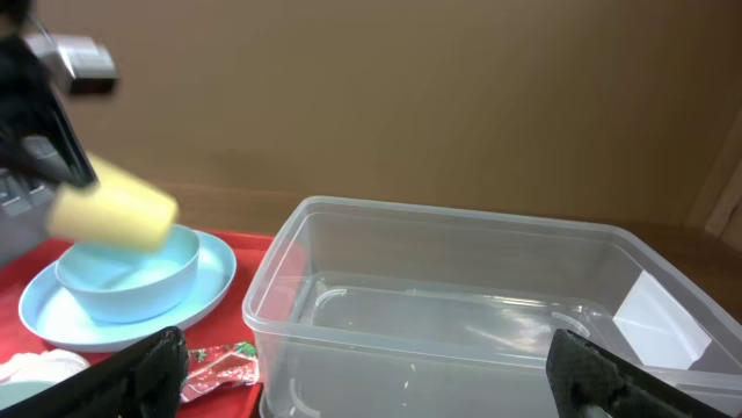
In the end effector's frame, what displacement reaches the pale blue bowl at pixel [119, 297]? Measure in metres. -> Measured from the fingertips in the gripper's frame, the pale blue bowl at pixel [119, 297] lies 0.204 m left, 0.123 m down and 0.174 m forward.
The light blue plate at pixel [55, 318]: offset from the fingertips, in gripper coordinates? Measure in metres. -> In the gripper frame, the offset from the fingertips to the light blue plate at pixel [55, 318] is 0.275 m left, 0.153 m down and 0.183 m forward.
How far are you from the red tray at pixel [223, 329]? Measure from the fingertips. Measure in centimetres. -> I estimate 28.6 cm.
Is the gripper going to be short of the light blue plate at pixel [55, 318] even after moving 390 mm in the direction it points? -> no
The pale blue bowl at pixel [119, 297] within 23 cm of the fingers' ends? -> no
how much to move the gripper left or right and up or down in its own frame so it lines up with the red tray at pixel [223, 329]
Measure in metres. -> To center the red tray at pixel [223, 329] on the tool axis, the gripper moves 0.131 m left and 0.169 m down.
